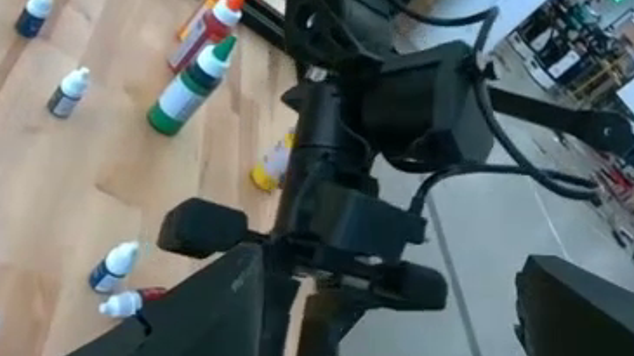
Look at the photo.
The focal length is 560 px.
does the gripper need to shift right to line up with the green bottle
No.
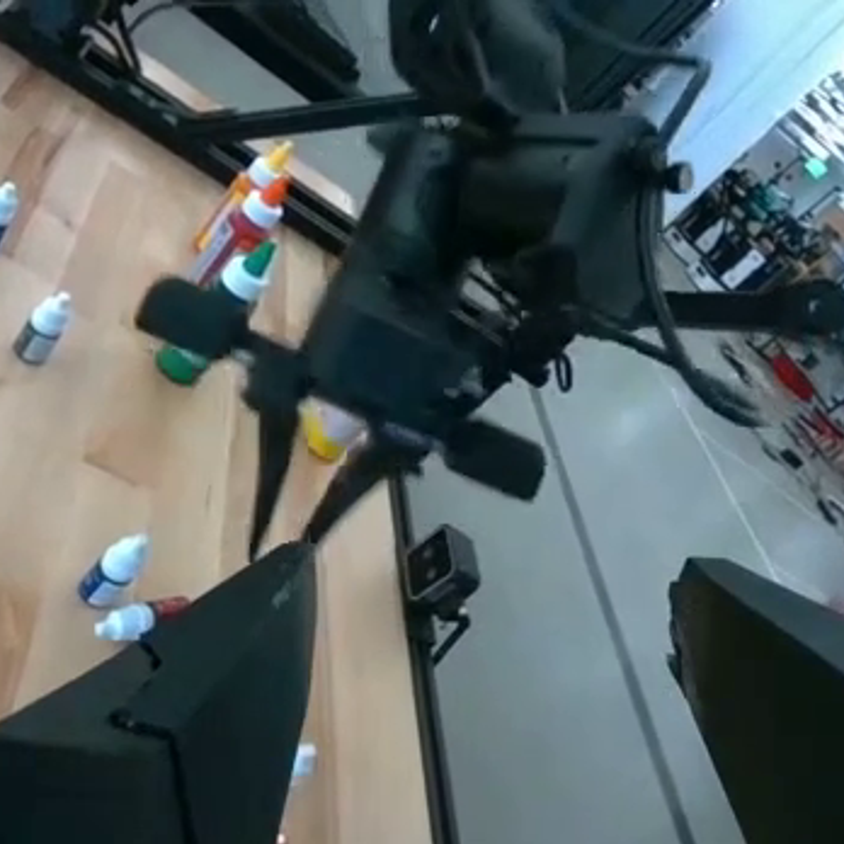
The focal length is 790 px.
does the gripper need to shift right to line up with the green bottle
No.
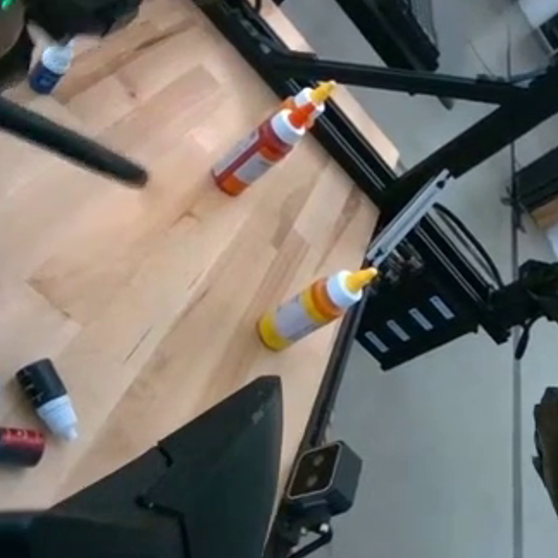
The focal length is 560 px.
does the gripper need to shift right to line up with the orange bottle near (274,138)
No.
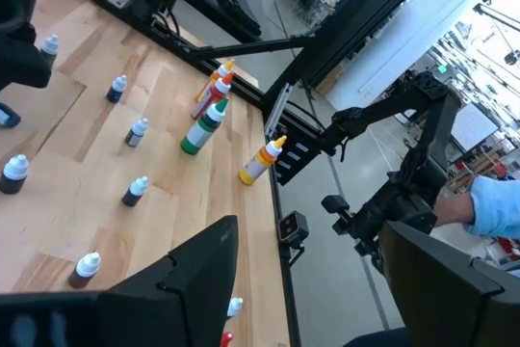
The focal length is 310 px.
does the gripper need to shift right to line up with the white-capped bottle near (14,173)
No.
